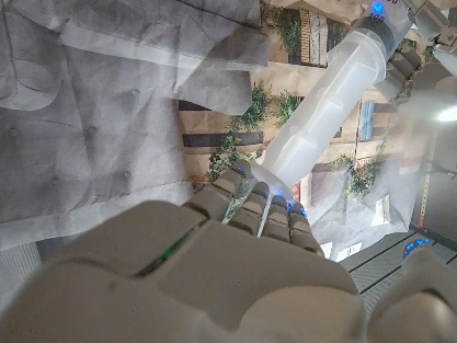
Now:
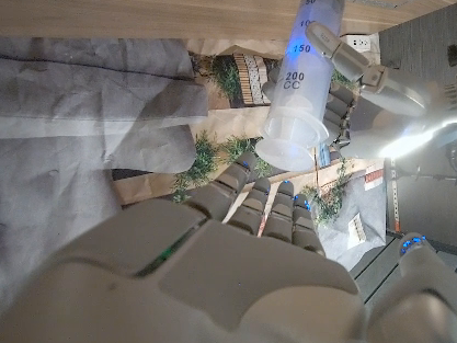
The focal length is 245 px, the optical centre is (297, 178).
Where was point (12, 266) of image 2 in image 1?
[96, 165]
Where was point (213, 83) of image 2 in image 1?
[276, 35]
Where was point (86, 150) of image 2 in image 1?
[161, 78]
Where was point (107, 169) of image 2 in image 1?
[175, 99]
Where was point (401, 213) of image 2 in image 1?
[429, 208]
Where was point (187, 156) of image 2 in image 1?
[244, 101]
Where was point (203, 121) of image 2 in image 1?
[262, 70]
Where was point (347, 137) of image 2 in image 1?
[408, 95]
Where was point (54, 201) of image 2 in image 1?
[132, 117]
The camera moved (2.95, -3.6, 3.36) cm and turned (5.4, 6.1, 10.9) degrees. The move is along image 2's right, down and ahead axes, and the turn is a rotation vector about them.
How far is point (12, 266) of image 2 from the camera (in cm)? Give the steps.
In image 1: (96, 165)
Lens distortion: small, but non-square pixels can throw off triangulation
Estimated depth: about 40.4 cm
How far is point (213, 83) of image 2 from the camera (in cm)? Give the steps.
In image 1: (276, 35)
Lens distortion: small, but non-square pixels can throw off triangulation
Estimated depth: about 58.0 cm
